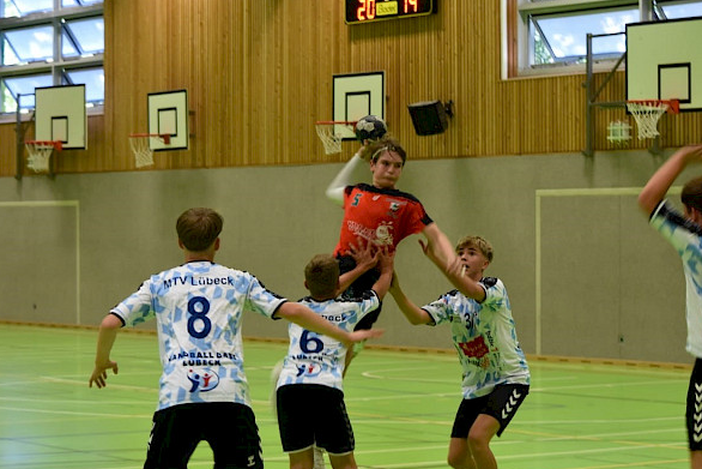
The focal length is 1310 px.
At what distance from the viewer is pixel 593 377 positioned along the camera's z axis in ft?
55.8

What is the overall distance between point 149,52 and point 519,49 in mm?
8096

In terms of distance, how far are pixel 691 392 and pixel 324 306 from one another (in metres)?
1.86

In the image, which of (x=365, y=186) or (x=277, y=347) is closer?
(x=365, y=186)

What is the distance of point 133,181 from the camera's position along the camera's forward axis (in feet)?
83.1

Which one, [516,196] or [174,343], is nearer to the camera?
[174,343]

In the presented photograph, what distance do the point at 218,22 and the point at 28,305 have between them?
7.91 m

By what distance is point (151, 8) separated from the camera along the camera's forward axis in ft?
81.7

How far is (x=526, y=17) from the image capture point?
66.2ft

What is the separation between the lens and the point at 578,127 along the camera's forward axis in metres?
18.8

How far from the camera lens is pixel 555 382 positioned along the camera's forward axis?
1631 centimetres

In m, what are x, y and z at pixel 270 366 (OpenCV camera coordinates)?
(-1.14, 1.86, 18.59)

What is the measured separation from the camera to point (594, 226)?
1871cm

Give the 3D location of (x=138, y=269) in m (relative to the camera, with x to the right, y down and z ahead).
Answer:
(-4.06, 0.66, 25.21)

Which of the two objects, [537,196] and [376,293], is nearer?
[376,293]

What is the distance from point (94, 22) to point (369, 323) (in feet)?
67.9

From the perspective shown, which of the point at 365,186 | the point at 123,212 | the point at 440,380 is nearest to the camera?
the point at 365,186

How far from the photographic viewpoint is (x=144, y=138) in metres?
24.8

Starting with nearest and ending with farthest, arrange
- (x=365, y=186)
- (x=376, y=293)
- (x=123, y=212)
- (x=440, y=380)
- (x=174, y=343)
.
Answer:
(x=174, y=343) < (x=376, y=293) < (x=365, y=186) < (x=440, y=380) < (x=123, y=212)

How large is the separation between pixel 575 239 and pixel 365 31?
5177 mm

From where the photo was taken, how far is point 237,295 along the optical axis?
569 centimetres

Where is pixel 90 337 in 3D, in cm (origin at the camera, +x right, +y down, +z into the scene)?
(-482, 191, 2445)

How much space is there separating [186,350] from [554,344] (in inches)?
557
